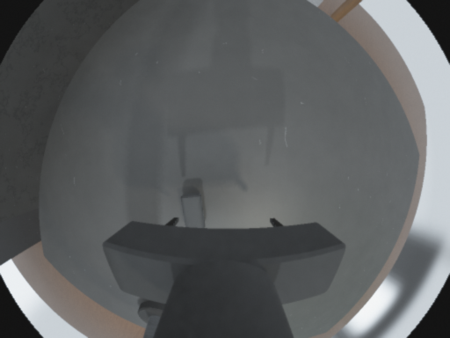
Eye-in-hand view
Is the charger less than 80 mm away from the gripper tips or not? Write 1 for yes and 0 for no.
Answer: 1
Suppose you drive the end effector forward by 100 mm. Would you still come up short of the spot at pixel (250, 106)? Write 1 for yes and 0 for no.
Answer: 0
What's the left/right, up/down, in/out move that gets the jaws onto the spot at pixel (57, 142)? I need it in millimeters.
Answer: 286 left; 97 up; 10 forward
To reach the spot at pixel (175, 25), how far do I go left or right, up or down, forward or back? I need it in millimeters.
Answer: 77 left; 272 up; 37 forward
